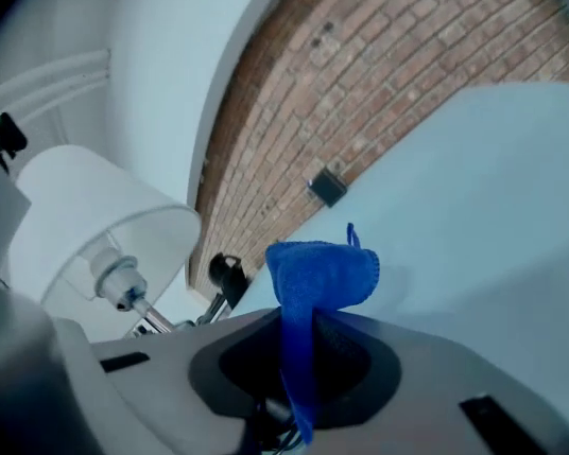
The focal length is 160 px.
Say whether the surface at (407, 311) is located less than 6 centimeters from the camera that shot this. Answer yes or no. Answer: No
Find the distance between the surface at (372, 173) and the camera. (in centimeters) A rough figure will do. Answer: 48 centimeters
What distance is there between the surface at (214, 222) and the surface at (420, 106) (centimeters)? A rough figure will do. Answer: 142 centimeters
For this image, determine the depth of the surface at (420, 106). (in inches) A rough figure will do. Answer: 14 inches
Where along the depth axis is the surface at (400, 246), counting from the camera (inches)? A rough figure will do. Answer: 7 inches
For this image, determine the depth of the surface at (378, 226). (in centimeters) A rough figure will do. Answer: 26 centimeters
